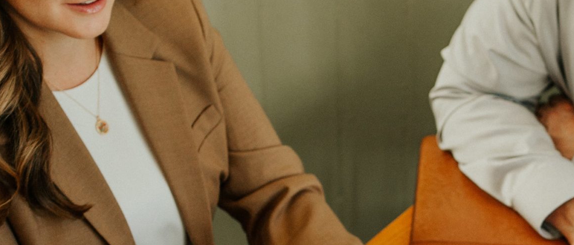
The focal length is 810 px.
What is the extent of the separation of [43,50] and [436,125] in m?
0.88

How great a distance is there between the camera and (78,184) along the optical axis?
45.2 inches

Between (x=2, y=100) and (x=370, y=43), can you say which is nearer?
(x=2, y=100)

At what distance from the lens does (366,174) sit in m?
2.04

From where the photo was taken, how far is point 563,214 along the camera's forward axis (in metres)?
1.20

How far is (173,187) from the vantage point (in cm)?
126

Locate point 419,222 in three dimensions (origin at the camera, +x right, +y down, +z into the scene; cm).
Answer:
(20, 15, 119)

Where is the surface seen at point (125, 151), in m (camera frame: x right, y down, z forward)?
(-0.23, 0.04, 1.24)

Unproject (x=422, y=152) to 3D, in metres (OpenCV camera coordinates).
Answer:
(0.24, 0.05, 1.41)

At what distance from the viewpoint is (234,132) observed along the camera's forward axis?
135 centimetres

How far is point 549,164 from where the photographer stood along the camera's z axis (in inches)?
49.3

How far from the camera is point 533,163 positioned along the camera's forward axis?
1249 mm

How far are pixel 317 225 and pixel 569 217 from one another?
39 centimetres

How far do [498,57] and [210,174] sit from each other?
21.7 inches

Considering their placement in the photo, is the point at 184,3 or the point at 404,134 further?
the point at 404,134

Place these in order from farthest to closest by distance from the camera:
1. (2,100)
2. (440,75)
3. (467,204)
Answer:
(440,75), (467,204), (2,100)

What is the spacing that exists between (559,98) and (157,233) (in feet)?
2.53

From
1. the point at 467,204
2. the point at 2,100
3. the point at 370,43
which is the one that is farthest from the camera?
the point at 370,43

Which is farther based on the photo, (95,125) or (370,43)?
(370,43)

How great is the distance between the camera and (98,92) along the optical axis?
123cm

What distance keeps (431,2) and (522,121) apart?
532mm

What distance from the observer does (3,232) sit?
109 centimetres

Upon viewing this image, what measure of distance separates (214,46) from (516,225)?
556 mm
